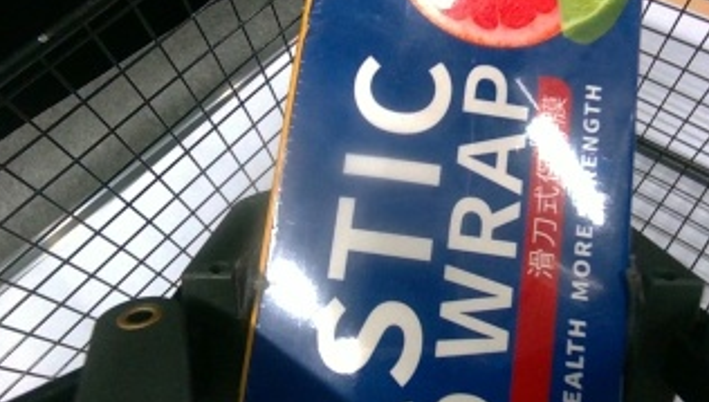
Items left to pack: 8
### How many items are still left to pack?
There are 8 items left to pack.

### I want the one farther from the camera, pixel [656, 201] or the box at [454, 218].
Pixel [656, 201].

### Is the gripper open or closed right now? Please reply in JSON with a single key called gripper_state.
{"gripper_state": "open"}

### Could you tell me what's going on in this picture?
A blue box of wrap with large white lettering, a red stripe and pictures of fruit sits between the dark jaws of a gripper. Black wire mesh can be seen on both sides, with pale and grey surfaces showing behind it. Bright light glints off the box's shiny surface.

